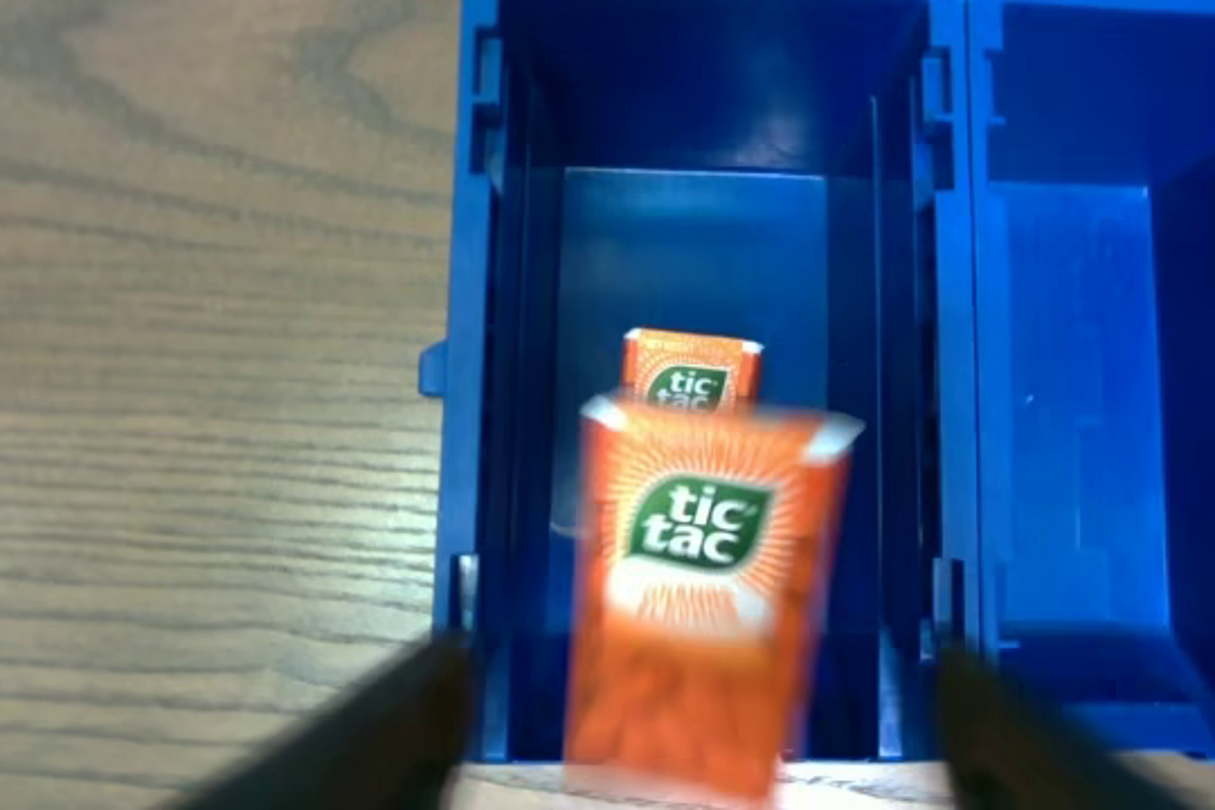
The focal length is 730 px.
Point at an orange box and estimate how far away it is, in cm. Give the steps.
Position in the image: (689, 372)
Edge pixels: (623, 364), (757, 378)
Apparent span = sqrt((757 - 623)**2 + (378 - 364)**2) = 135 px
Actual span ~ 3.5 cm
Distance from the camera = focal length * actual span / apparent span = 730 * 3.5 / 135 = 18.9 cm
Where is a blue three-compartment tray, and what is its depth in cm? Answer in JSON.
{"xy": [1045, 212], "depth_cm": 22.0}
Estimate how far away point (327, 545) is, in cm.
20.9
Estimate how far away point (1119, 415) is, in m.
0.217
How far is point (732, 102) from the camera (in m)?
0.180
